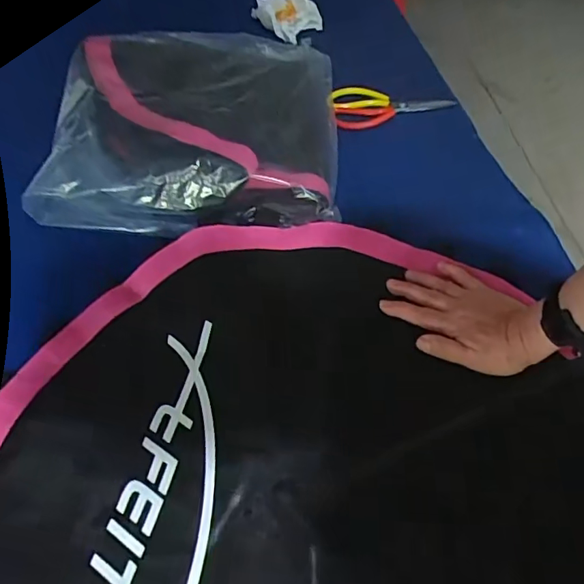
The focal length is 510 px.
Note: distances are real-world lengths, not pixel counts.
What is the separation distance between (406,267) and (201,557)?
0.40 meters

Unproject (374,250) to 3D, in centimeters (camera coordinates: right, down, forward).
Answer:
(10.7, -5.3, 66.2)

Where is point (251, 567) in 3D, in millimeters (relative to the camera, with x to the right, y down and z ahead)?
(-37, 251, 468)

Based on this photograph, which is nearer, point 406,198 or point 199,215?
point 199,215

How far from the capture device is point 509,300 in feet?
1.89

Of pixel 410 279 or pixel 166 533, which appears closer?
pixel 166 533

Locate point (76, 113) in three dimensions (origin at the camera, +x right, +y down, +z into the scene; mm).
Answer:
(-265, -220, 632)

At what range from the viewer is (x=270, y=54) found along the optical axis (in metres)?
0.85

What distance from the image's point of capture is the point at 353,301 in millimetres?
625

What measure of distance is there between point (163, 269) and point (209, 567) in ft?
1.07

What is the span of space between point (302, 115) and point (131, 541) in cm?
61.5

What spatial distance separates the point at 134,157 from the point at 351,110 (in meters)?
0.38

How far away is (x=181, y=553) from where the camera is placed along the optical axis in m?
0.47

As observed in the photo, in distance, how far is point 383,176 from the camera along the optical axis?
2.787ft

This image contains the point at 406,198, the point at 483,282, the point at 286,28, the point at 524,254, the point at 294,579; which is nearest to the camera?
the point at 294,579

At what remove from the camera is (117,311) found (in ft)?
2.01

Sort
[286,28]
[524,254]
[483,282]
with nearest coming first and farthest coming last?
1. [483,282]
2. [524,254]
3. [286,28]

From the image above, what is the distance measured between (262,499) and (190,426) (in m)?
0.11

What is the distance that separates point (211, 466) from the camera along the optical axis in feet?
1.71

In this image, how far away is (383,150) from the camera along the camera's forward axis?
2.762ft

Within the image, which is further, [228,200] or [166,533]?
[228,200]

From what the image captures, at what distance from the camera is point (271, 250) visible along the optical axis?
2.178 feet

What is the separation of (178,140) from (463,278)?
0.39 metres
